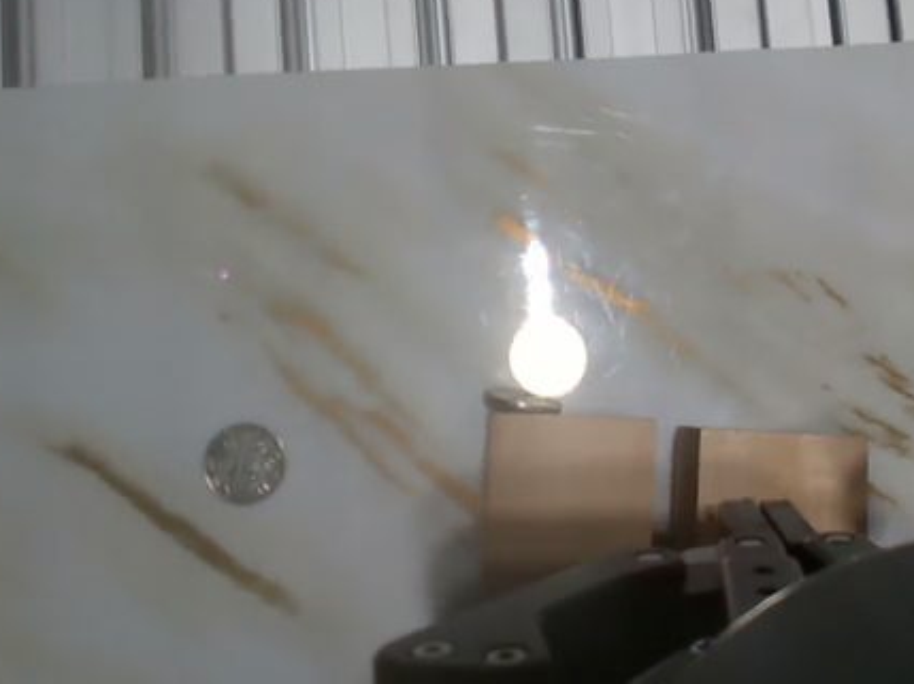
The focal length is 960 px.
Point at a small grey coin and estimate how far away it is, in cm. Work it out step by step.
Position in the image: (243, 459)
Endpoints: (205, 464), (284, 464)
Size in pixels = 284 - 205 = 79 px
True size ≈ 2.4 cm
Distance = focal length · true size / size in pixels = 960 · 2.4 / 79 = 29.2 cm
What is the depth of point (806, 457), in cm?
26.8
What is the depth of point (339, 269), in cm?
31.4
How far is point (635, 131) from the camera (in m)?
0.326
